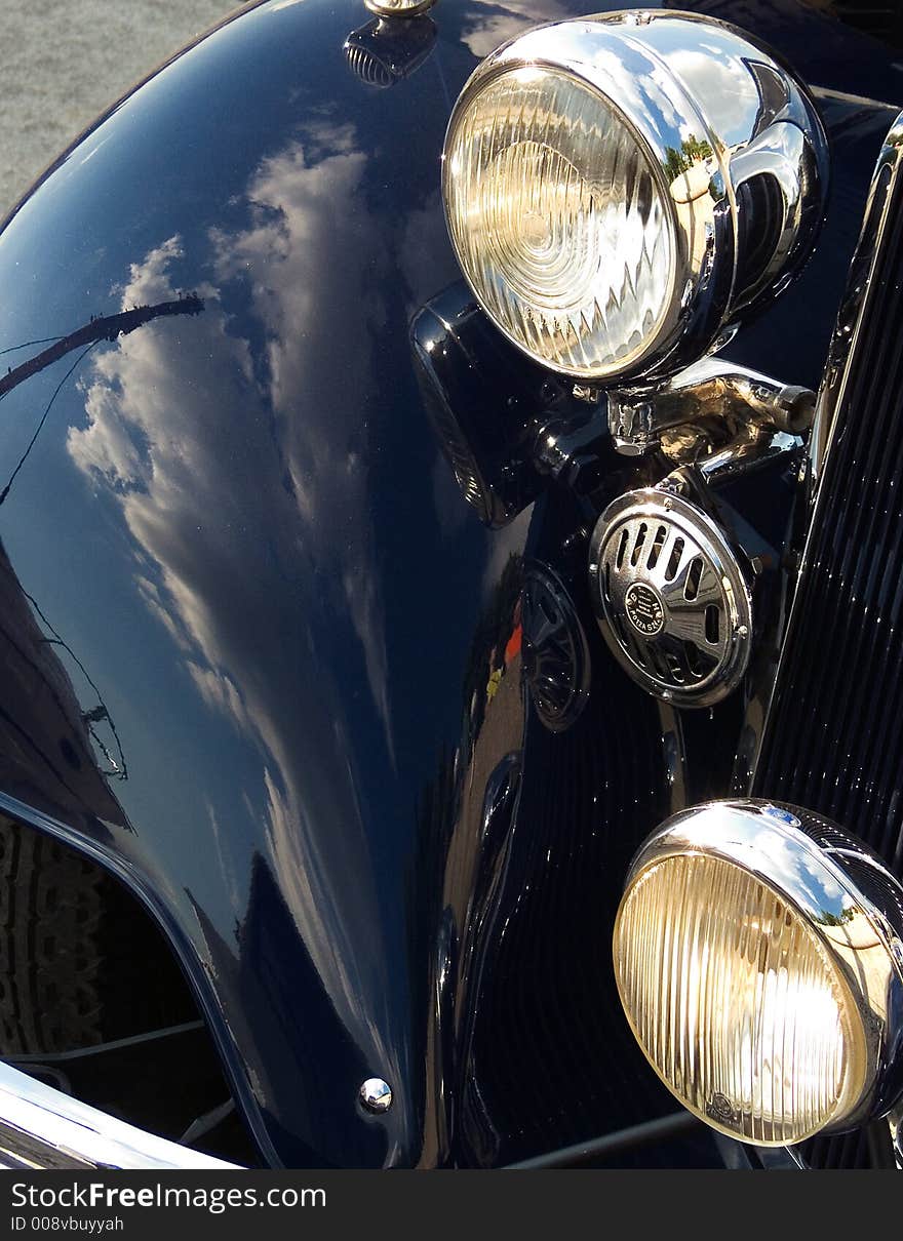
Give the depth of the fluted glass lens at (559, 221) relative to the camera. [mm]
1359 millimetres
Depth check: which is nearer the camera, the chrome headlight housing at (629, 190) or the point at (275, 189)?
the chrome headlight housing at (629, 190)
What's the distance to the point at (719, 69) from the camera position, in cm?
134.5 centimetres
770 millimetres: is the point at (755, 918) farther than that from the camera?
yes
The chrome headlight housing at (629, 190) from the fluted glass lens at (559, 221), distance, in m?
0.055 metres
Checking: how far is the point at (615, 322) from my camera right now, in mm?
1378 millimetres
